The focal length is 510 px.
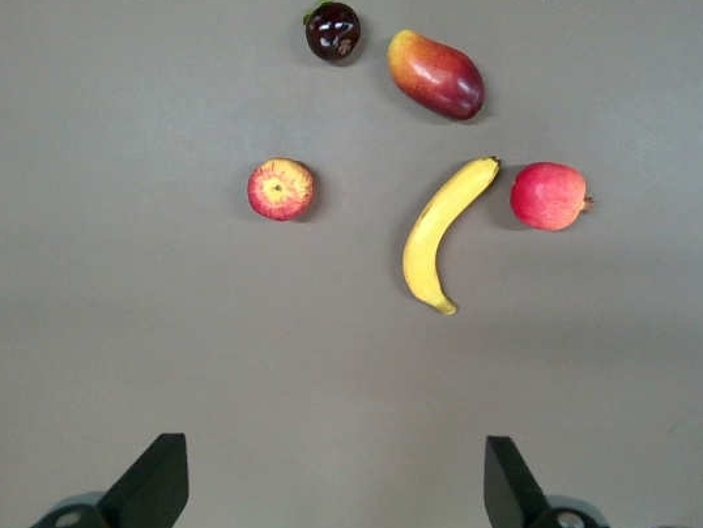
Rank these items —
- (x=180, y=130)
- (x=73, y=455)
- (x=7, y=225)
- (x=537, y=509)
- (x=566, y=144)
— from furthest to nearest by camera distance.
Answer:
(x=73, y=455)
(x=7, y=225)
(x=180, y=130)
(x=566, y=144)
(x=537, y=509)

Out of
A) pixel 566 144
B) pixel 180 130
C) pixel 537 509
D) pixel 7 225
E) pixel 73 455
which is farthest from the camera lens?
pixel 73 455

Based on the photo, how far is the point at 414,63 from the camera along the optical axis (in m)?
0.538

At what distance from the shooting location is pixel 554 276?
0.603 m

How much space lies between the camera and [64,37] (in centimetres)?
63.0

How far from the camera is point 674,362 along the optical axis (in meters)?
0.601

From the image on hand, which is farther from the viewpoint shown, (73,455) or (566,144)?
(73,455)

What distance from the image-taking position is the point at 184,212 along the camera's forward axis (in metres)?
0.648

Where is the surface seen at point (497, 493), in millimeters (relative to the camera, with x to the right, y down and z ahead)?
(40, 63, 137)

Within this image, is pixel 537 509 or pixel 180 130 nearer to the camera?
pixel 537 509

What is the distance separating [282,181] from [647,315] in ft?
1.511

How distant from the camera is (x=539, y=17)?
1.840 ft

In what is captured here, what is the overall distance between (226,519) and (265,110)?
1.832 ft

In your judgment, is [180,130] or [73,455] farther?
[73,455]

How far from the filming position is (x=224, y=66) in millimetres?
613

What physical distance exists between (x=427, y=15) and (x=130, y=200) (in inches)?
16.88

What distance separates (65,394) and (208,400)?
0.206 meters

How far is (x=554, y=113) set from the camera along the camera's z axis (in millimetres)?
575

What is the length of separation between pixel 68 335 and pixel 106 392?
0.093 m

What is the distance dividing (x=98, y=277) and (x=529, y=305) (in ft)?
1.825

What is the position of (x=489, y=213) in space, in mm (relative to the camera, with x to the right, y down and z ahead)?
(165, -60, 602)

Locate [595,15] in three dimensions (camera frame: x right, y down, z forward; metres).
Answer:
(0.271, -0.277, 0.553)

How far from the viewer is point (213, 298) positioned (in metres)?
0.661
